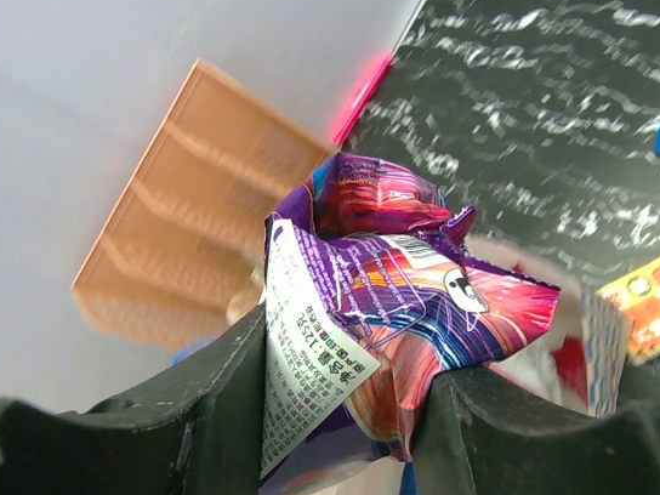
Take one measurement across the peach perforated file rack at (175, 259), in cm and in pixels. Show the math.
True size ≈ 33.8 cm
Edges: (138, 338), (267, 106)
Size in pixels = √((267 - 138)² + (338 - 106)²) = 265 px
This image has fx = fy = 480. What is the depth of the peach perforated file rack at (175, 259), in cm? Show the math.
Distance from the camera = focal length · true size / size in pixels = 480 · 33.8 / 265 = 61.2 cm
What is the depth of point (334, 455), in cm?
11.5
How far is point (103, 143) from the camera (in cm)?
54.6
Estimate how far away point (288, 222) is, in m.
0.122
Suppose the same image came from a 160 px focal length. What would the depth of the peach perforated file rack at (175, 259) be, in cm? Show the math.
Distance from the camera = focal length · true size / size in pixels = 160 · 33.8 / 265 = 20.4 cm
